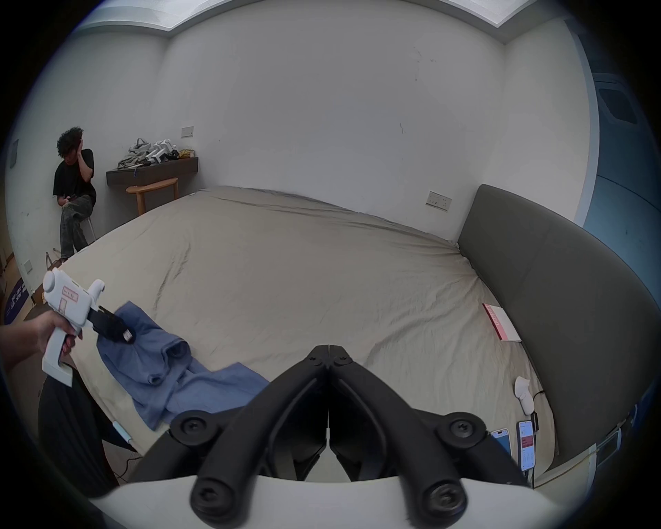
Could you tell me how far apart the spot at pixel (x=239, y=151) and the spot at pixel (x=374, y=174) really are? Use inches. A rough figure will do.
Best guess: 41 in.
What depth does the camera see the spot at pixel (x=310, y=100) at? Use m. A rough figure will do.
Its depth is about 1.01 m.
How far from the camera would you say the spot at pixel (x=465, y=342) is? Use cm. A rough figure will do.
Roughly 49 cm.
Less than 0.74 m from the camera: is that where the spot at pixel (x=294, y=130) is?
No
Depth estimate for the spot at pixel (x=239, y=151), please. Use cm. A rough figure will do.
The spot at pixel (x=239, y=151) sits about 126 cm away.
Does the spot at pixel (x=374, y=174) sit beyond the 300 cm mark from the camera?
No
